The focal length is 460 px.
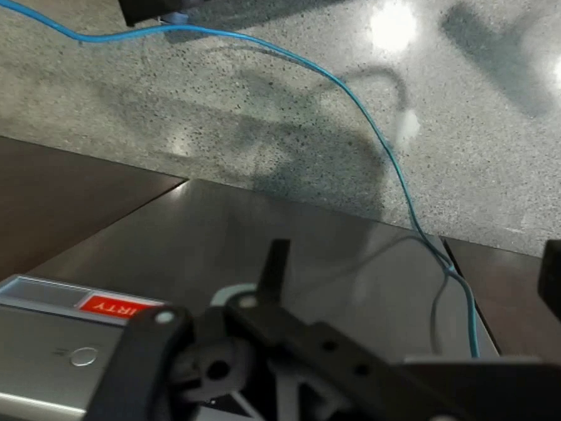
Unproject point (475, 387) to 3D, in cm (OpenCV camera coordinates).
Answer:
(3.7, 3.4, 8.5)

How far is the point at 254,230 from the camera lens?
0.85 metres

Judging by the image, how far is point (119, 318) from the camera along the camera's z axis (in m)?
0.49

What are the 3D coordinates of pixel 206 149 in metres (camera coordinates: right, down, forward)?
(-0.178, -0.148, 1.148)

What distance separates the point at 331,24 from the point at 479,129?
409 mm

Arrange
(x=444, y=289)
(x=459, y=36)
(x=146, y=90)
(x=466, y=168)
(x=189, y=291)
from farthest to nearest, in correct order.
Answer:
(x=146, y=90)
(x=466, y=168)
(x=459, y=36)
(x=444, y=289)
(x=189, y=291)

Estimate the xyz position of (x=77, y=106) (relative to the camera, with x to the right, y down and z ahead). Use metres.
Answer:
(-0.487, -0.252, 1.177)

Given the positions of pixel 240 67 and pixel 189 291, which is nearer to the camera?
pixel 189 291

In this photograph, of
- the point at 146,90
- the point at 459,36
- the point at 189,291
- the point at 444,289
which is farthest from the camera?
the point at 146,90

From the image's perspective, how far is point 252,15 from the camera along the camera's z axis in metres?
1.03

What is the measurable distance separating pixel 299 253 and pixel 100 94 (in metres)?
0.69

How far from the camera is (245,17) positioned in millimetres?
1038

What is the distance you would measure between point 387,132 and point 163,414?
3.380 ft

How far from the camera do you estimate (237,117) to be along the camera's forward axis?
1.11 m

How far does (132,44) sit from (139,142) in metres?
0.23

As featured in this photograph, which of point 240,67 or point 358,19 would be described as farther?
point 240,67

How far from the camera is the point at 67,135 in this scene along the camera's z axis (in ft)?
3.95

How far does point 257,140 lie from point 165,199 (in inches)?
11.71

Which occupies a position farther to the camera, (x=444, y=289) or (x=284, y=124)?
(x=284, y=124)

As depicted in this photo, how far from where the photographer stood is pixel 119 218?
0.79 m

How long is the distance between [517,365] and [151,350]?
0.251ft

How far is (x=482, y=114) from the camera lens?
3.298ft

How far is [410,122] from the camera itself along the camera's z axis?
40.87 inches
